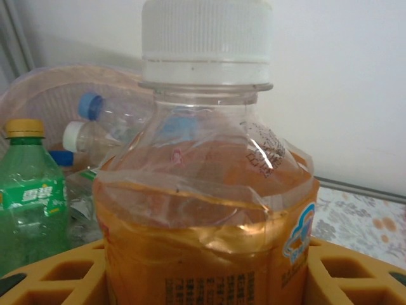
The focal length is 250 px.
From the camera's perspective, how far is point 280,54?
1.411 ft

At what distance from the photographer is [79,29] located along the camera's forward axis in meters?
0.424

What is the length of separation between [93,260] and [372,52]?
1.662ft

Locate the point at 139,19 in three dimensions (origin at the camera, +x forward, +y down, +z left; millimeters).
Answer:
(404, -216, 100)

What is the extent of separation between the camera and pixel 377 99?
1.612 ft

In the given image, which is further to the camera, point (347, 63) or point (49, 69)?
point (347, 63)

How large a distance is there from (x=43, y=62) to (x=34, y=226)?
395mm

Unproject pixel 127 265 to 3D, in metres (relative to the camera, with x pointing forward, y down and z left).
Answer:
(0.054, 0.024, 0.016)

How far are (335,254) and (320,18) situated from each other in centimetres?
41.1

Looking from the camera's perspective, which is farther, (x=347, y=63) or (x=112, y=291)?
(x=347, y=63)

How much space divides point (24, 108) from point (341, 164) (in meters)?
0.706

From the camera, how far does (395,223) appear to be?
2.200 feet

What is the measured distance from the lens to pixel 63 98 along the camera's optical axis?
0.940 ft

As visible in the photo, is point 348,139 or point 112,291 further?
point 348,139

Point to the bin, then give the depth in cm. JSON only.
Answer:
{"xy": [54, 86], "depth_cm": 26.9}

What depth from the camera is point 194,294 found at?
0.167 feet

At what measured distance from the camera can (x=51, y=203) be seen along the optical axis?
0.757ft

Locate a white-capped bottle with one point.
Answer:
[206,184]

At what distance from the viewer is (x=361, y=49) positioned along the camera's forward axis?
41.1 cm
